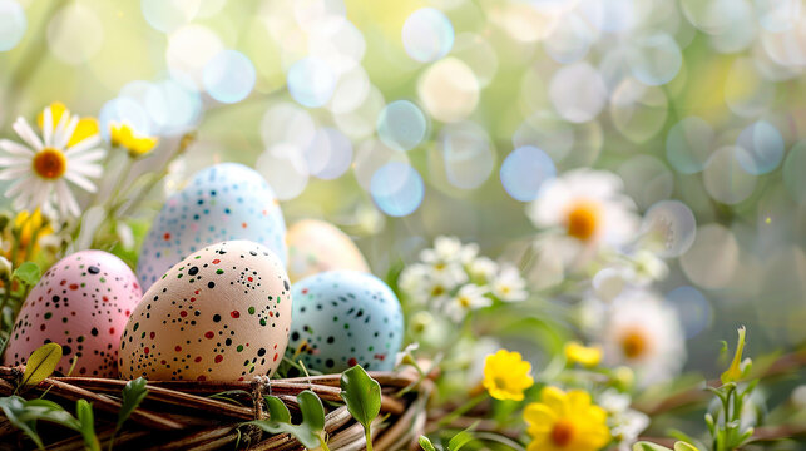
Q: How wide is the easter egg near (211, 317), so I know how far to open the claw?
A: Something like 1.5 inches.
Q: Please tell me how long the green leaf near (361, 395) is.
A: Roughly 0.6 inches.
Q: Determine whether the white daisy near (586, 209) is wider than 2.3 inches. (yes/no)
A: no
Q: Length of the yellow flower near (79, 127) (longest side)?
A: About 0.8 inches.
